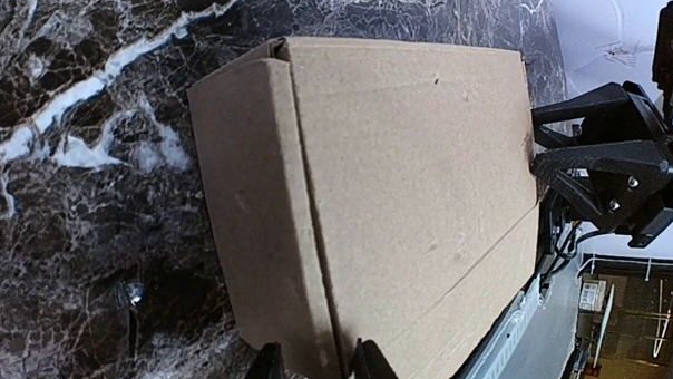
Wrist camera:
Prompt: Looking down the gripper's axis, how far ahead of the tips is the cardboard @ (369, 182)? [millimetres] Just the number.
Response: 29

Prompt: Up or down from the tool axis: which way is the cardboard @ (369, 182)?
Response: up

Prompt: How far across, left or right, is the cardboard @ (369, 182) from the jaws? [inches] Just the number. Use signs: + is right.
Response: +0.5

